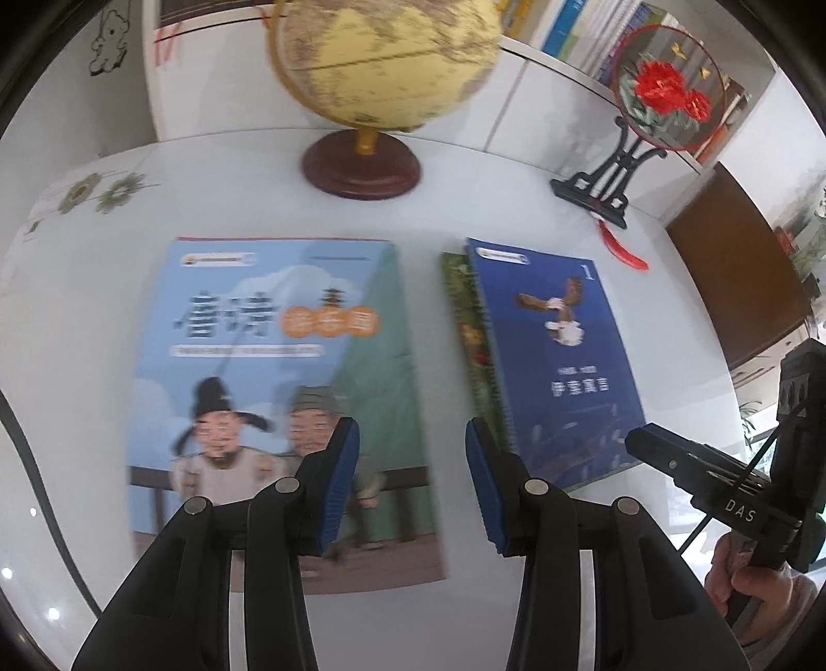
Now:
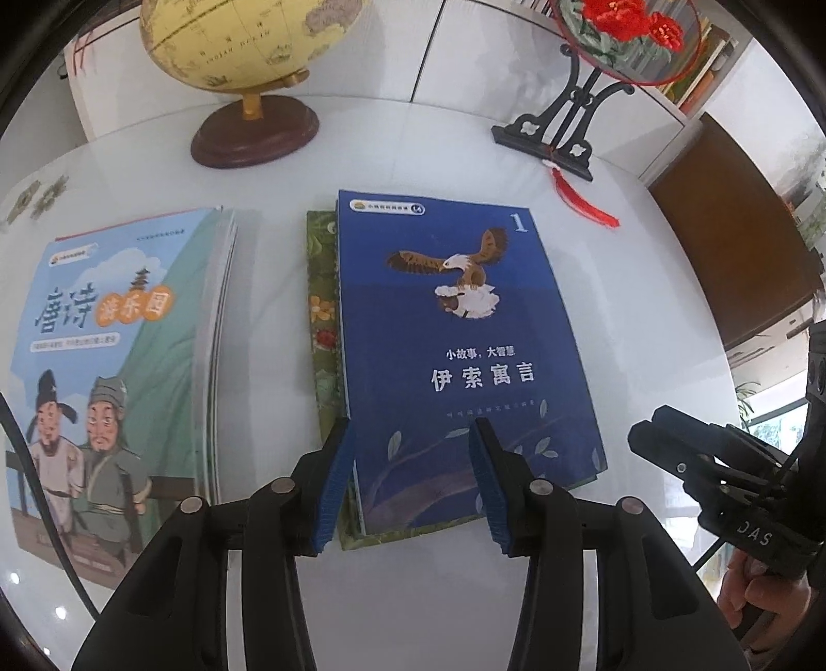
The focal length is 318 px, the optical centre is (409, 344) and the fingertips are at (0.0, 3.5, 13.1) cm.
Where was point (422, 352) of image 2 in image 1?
[543, 369]
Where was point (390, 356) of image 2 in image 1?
[526, 372]
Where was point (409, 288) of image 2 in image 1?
[528, 321]
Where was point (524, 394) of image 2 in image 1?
[603, 399]
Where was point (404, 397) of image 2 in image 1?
[537, 400]
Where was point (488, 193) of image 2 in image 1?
[553, 241]
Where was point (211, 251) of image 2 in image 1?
[402, 281]
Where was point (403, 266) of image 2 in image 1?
[522, 305]
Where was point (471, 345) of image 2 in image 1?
[571, 364]
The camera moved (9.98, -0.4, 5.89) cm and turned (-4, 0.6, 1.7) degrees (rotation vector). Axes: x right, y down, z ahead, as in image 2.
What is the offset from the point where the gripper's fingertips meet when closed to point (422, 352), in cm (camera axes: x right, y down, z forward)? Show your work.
Match in image 1: (543, 369)
Lens distortion: too large to triangulate
Estimated depth: about 18.3 cm
Right of the camera = (x - centre x) * depth / focal length = (422 - 409) * 18.3 / 318 = 0.7 cm
Down from the camera = (y - centre y) * depth / focal length = (352 - 344) * 18.3 / 318 = 0.5 cm
Offset = (right, down, depth) - fingertips = (0.7, 0.5, 18.3) - (0.0, 3.5, 13.1) = (0.7, -3.0, 5.2) cm
Would closing now pinch that exact spot? no
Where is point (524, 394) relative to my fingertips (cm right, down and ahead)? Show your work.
Match in image 1: (603, 399)
Lens distortion: too large to triangulate
Estimated depth: about 18.9 cm
Right of the camera: about 7.2 cm
Down from the camera: about 3.1 cm
Offset = (right, down, depth) - fingertips = (7.2, 3.1, 18.9) - (0.0, 3.5, 13.1) = (7.2, -0.4, 5.8) cm
Would closing now pinch that exact spot? no
